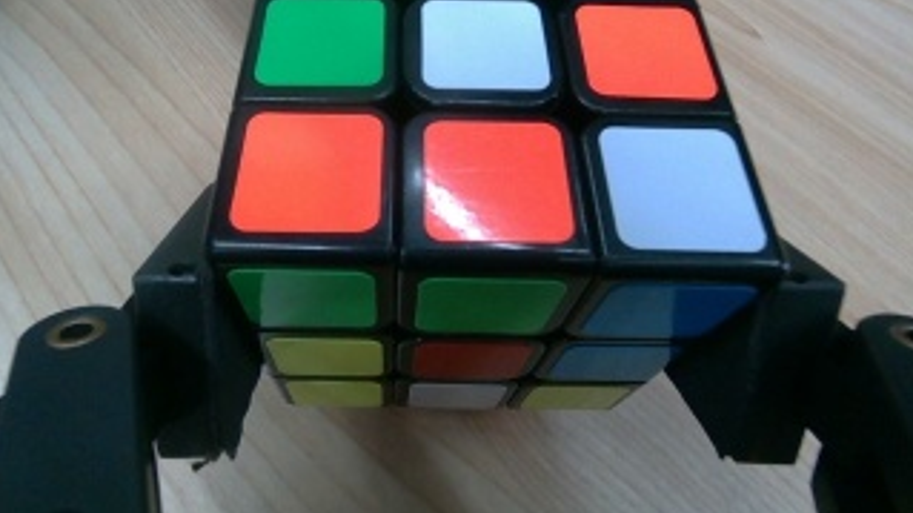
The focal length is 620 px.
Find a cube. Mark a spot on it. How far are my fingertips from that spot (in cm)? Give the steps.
Where the fingertips would meet: at (440, 222), depth ≈ 11.2 cm
Cube: at (487, 87), depth ≈ 6.2 cm
Forward = object depth - fingertip depth = 6.2 - 11.2 = -5.0 cm
Right of the fingertips ≈ 0.1 cm
Down from the fingertips ≈ -1.6 cm
Total distance = √(forward² + right² + down²) = √((-5.0)² + 0.1² + (-1.6)²) = 5.3 cm
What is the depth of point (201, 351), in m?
0.062
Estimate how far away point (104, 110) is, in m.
0.165
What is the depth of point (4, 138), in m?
0.158
